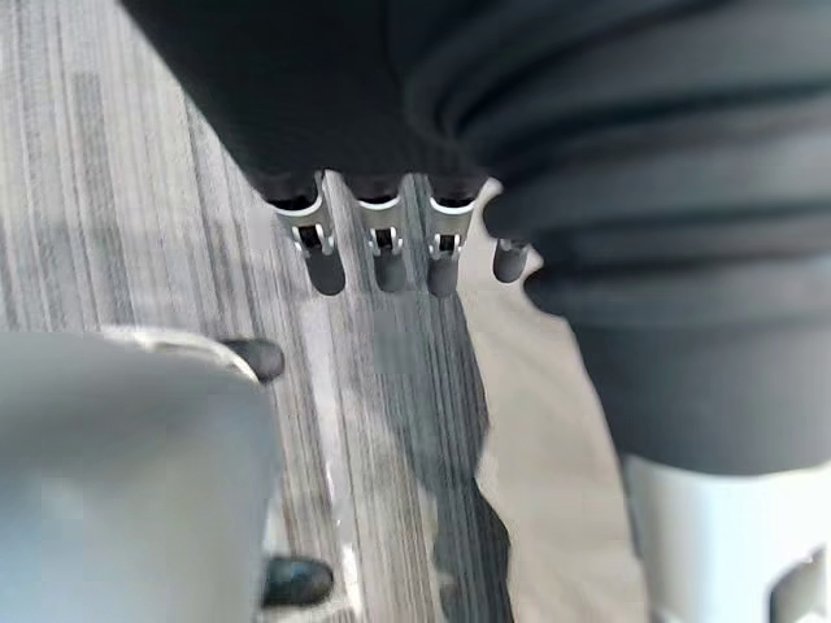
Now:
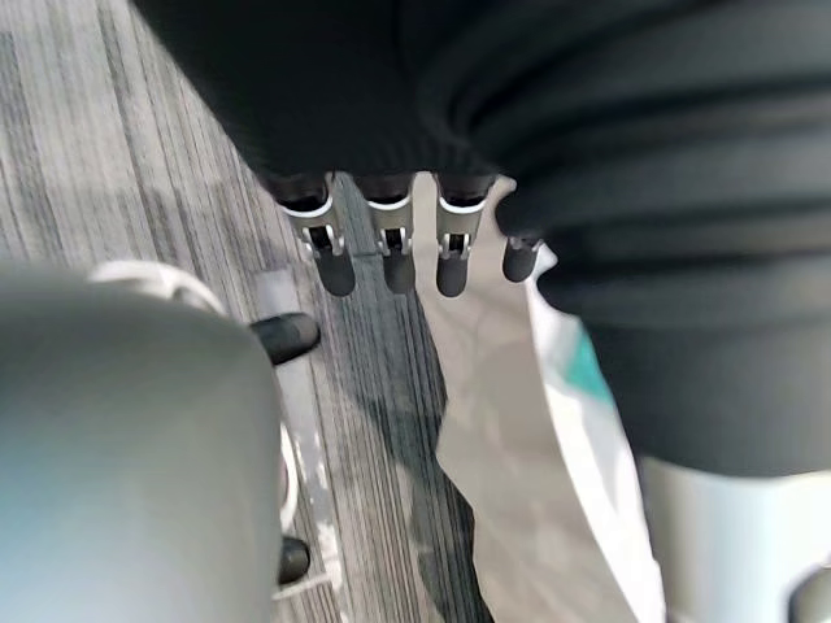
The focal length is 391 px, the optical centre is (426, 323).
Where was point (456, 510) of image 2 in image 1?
[478, 541]
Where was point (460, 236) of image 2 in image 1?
on the gripper
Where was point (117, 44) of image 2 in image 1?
hidden
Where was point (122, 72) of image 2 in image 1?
hidden
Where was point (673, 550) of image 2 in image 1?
on the gripper
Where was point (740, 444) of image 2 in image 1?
on the gripper
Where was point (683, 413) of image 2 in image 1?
on the gripper
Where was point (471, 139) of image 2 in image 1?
on the gripper
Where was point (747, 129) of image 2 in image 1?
on the gripper
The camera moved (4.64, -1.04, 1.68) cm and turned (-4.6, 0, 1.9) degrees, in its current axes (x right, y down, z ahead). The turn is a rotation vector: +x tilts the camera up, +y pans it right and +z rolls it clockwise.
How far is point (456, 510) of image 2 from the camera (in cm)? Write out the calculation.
In image 1: (478, 541)
Lens distortion: small
With the camera's turn undone = (478, 541) rotated by (4.6, 0, -1.9) degrees = (482, 500)
Parallax in x = 482 - 456 = 26 px
Pixels from centre = 482 - 426 = 56 px
Depth = (focal length * move right - pixels from centre * move ahead) / parallax = (391 * 4.64 - 56 * 1.68) / 26 = (1814.24 - 94.08) / 26 = 1720.16 / 26 = 66.2 cm
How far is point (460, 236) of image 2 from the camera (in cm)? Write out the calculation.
In image 1: it moves with the camera, so can't triangulate
Depth by eye: about 15.5 cm
